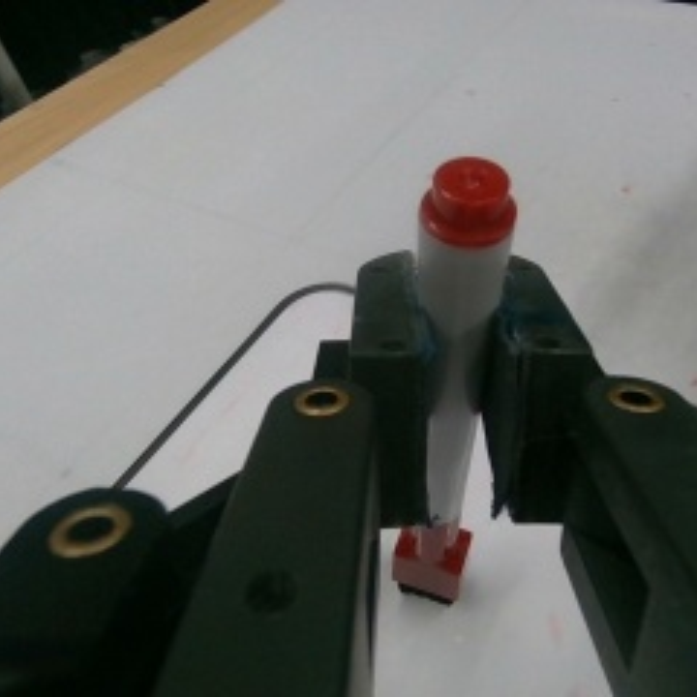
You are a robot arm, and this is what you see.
Question: Guess how far the red cap is from the lens.
Answer: 80 mm

Question: Ignore everything else; how wide is the red cap?
Answer: 12 mm

